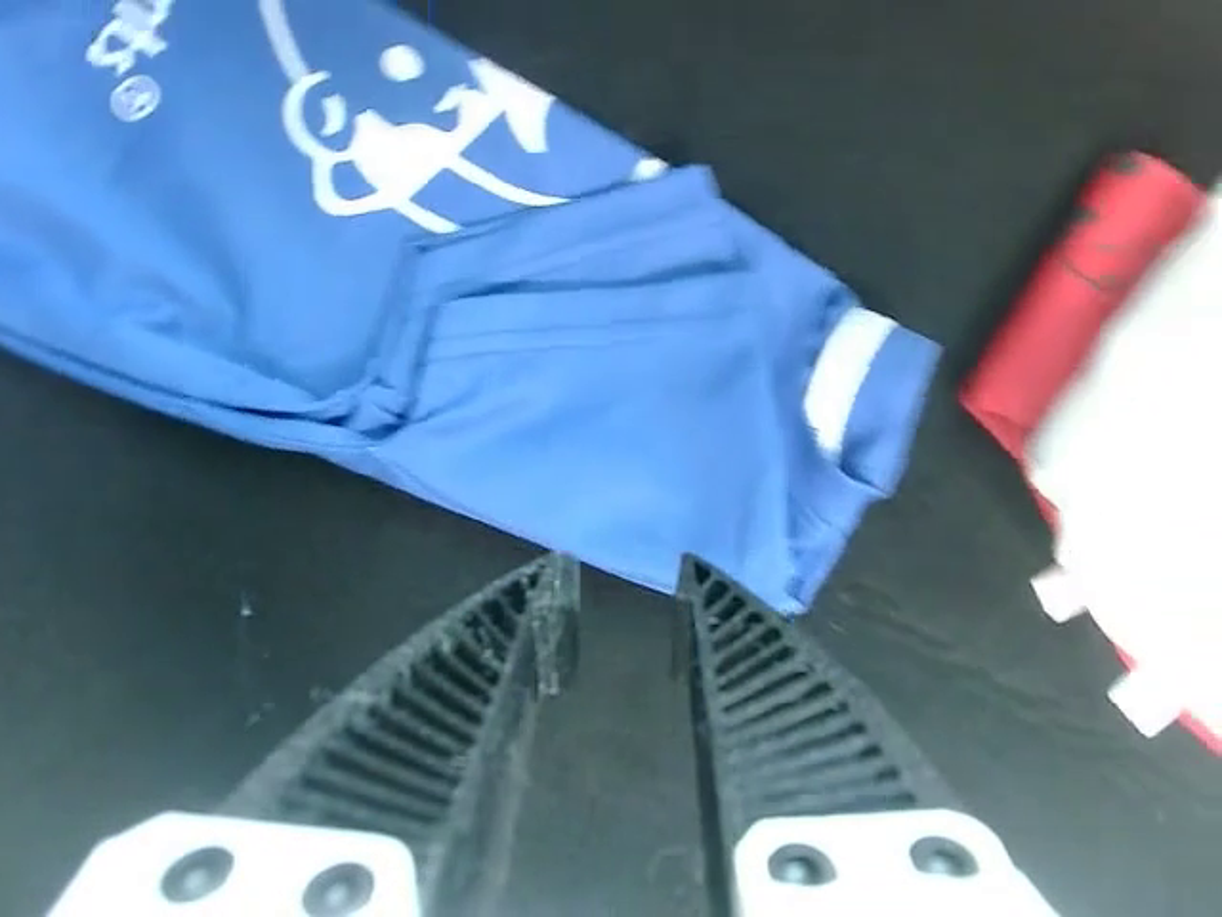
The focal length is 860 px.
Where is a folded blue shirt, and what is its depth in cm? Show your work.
Location: (480, 287)
Opposite edges: (366, 474), (510, 73)
Apparent size = sqrt((510 - 366)^2 + (474 - 73)^2) = 426 px
Real size ≈ 13.8 cm
Depth = focal length * real size / apparent size = 860 * 13.8 / 426 = 27.9 cm
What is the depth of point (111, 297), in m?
0.272
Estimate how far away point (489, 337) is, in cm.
27.9
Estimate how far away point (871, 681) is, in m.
0.299
